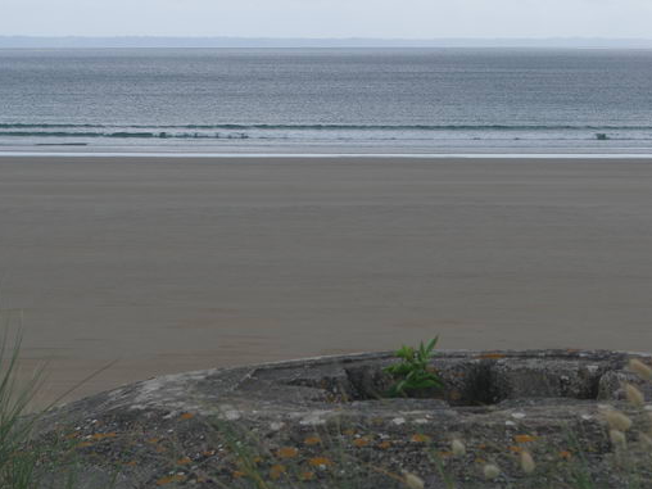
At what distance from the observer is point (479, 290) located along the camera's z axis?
10.1m

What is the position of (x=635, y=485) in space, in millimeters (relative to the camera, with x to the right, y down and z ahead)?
(731, 571, 3009)

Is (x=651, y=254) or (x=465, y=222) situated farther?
(x=465, y=222)

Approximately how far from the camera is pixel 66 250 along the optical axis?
12.4 m

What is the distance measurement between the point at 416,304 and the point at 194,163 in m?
12.9

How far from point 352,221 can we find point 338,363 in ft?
29.0

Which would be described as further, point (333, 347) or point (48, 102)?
point (48, 102)

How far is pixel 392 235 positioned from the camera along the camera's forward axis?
13083 millimetres

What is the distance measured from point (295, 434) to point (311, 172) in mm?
15734

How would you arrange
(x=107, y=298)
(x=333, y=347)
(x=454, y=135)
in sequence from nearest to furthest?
(x=333, y=347) → (x=107, y=298) → (x=454, y=135)

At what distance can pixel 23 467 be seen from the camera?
142 inches

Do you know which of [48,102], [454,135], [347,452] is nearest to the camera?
[347,452]

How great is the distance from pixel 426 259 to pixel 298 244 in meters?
1.54

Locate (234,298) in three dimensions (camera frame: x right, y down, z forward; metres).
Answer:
(-0.69, 0.41, 9.96)

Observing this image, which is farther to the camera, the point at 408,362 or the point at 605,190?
the point at 605,190

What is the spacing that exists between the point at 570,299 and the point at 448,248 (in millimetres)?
2645

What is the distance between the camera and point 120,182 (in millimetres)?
18614

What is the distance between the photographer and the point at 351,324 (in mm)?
8973

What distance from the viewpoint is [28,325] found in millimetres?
9144

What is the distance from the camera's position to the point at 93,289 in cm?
1040

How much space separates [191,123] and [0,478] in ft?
148

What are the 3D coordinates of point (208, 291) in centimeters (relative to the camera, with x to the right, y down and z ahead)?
(-91, 37, 1024)

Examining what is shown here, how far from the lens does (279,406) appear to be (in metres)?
4.67
